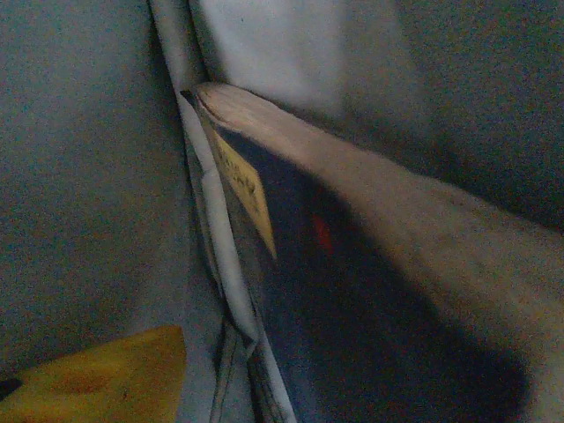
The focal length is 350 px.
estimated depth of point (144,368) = 7.1 cm
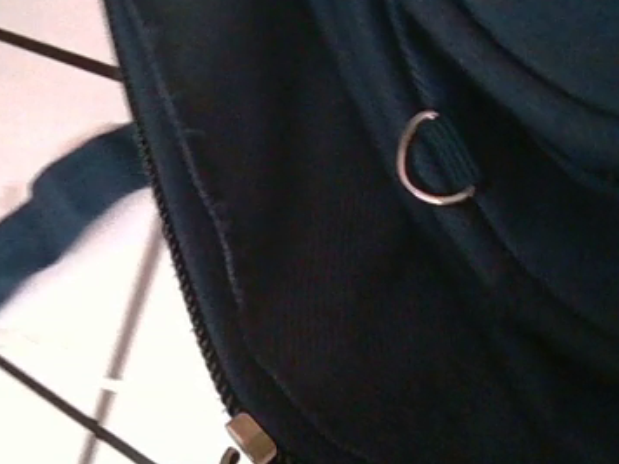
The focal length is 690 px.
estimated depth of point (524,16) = 13.9 cm
